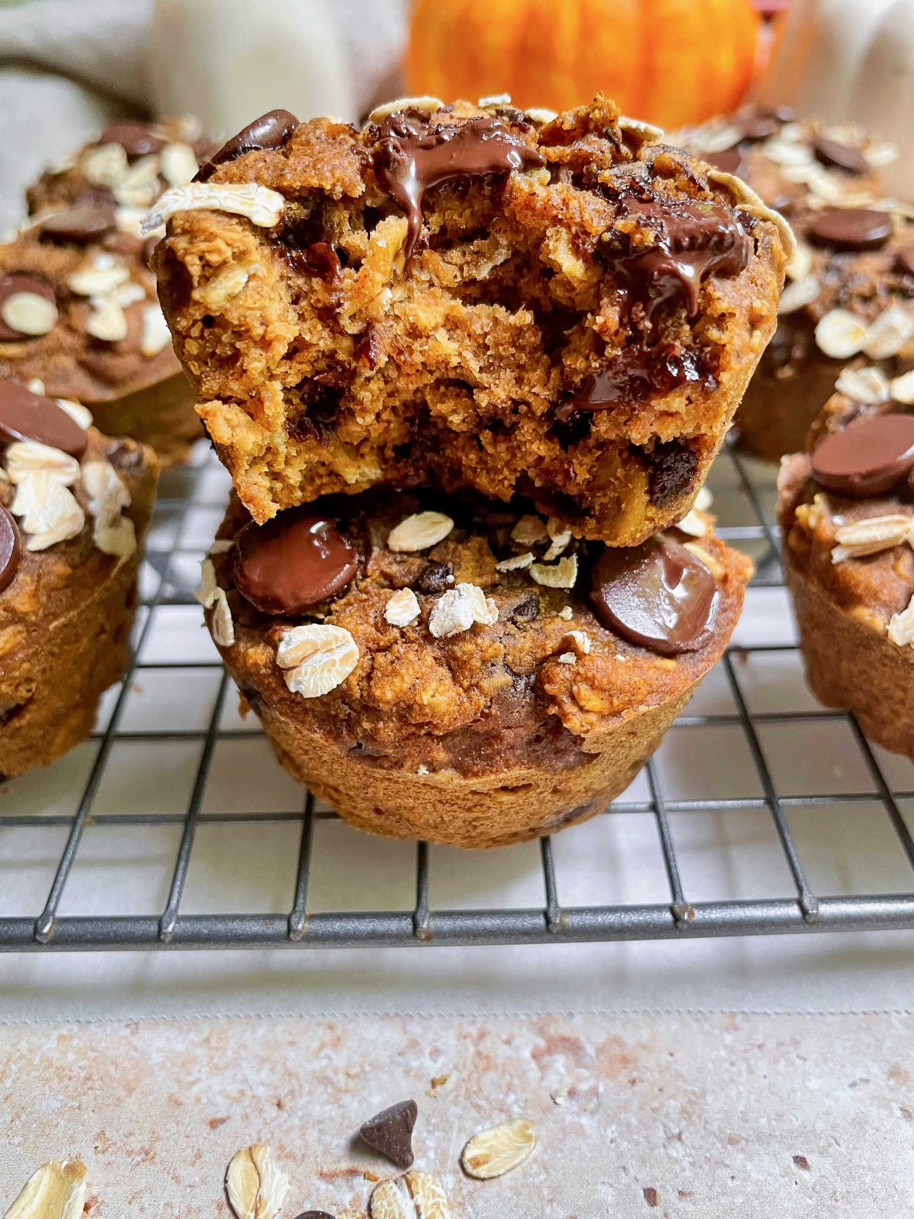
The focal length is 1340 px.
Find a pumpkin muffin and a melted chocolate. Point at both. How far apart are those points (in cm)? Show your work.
Pumpkin muffin: pixel (472, 311), depth ~ 15.9 cm
Melted chocolate: pixel (442, 159), depth ~ 15.4 cm
Difference across the image ~ 1.7 cm
Depth difference = 15.9 - 15.4 = 0.5 cm
Distance = sqrt(difference across the image**2 + depth difference**2) = sqrt(1.7**2 + 0.5**2) = 1.8 cm
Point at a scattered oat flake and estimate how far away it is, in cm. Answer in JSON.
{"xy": [217, 201], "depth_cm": 14.9}
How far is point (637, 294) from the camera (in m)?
0.15
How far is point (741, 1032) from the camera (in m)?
0.19
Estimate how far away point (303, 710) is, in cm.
17.2
